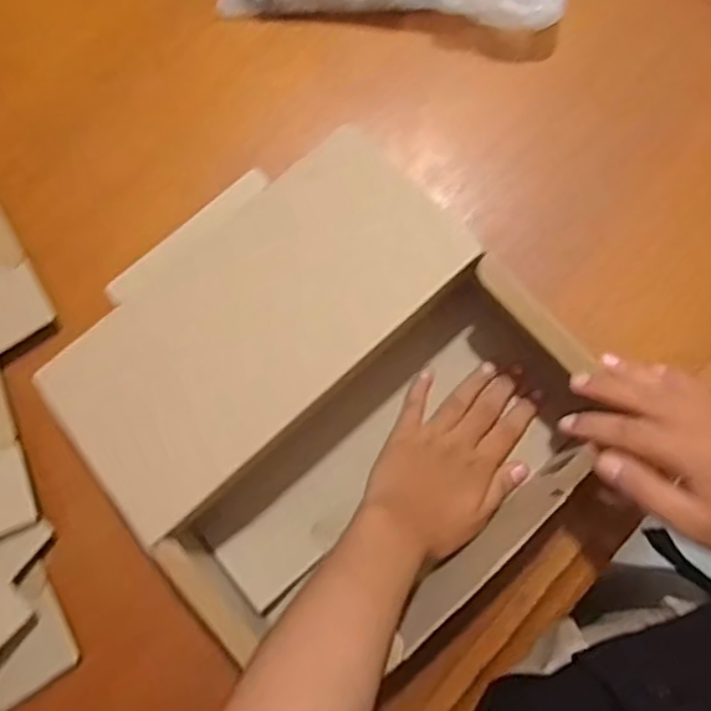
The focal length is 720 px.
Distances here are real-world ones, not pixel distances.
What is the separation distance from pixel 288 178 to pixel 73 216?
18.9 centimetres

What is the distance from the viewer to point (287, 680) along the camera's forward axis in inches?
13.74

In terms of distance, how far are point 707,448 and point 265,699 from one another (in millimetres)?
258

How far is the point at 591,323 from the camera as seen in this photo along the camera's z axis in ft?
1.749

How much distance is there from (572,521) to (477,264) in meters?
0.202

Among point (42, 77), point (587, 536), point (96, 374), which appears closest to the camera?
point (96, 374)

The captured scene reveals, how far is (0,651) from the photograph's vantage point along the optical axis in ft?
1.688

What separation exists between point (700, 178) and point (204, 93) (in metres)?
0.405

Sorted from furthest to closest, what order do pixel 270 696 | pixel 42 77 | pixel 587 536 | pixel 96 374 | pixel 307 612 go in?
pixel 42 77, pixel 587 536, pixel 96 374, pixel 307 612, pixel 270 696

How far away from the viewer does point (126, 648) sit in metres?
0.550

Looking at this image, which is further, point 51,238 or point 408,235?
point 51,238

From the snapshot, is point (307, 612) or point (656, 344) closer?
point (307, 612)

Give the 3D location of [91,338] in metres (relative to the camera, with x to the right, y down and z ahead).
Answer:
(-0.168, -0.012, 0.468)

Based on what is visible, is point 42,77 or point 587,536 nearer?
point 587,536

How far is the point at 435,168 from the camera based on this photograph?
0.546 metres

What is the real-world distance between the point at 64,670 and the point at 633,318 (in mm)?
472

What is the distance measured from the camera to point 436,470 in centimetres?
48.1

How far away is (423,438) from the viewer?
505mm

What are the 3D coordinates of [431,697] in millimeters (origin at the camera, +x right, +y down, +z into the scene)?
(54, 233, 524)

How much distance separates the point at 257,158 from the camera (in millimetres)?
569

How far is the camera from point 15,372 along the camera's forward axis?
546 mm

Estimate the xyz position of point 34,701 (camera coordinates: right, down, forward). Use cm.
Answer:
(-21.8, 23.3, 52.9)

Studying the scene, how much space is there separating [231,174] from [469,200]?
191 millimetres
